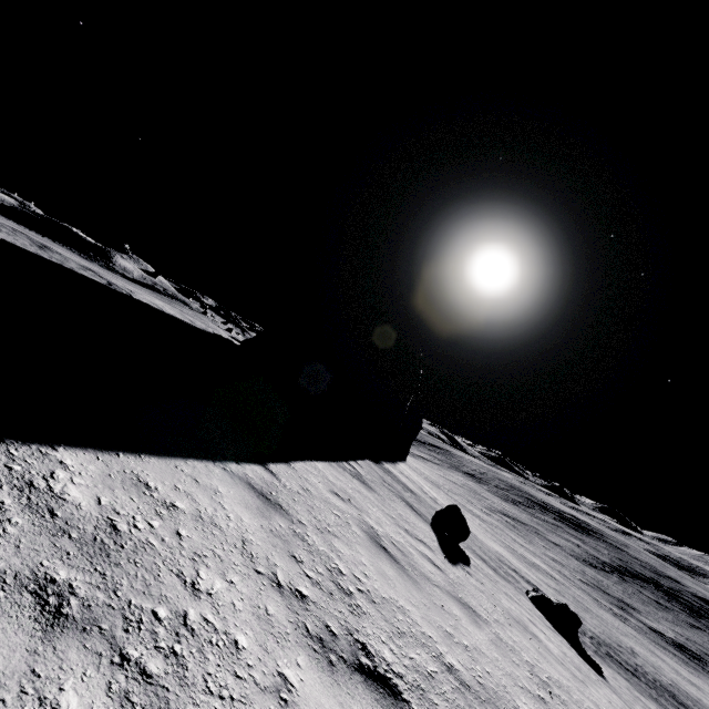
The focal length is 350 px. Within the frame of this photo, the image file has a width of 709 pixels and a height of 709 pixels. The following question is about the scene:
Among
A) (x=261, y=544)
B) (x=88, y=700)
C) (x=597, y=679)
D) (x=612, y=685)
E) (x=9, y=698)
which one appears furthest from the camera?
(x=612, y=685)

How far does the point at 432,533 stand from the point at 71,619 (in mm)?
9617

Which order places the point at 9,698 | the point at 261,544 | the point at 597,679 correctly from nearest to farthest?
the point at 9,698
the point at 261,544
the point at 597,679

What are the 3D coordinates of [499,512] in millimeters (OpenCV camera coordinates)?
(15752, 17200, 38625)

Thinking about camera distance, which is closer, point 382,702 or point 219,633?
point 219,633

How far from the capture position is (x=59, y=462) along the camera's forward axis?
2.49 meters

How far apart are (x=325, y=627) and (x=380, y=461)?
15035 millimetres

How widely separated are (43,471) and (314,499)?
3.99 m

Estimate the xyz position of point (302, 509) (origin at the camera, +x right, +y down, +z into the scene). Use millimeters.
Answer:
(-727, 2180, 5000)

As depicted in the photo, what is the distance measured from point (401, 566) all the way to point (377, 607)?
6.37 feet

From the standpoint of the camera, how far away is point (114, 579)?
1.98 metres

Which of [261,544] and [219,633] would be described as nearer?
[219,633]

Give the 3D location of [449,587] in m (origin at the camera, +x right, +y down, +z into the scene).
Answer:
(1.70, 4.18, 6.36)

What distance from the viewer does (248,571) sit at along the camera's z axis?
2.89 m

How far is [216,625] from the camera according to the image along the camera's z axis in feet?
7.18

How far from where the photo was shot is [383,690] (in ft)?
8.98

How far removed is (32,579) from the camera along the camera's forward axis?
168 centimetres

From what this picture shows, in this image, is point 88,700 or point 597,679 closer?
point 88,700

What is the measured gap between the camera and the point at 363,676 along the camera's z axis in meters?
2.73

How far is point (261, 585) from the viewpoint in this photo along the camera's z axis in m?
2.85

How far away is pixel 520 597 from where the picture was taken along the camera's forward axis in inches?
441

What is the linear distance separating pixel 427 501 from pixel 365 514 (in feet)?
36.2

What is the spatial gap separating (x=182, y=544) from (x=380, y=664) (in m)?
1.97
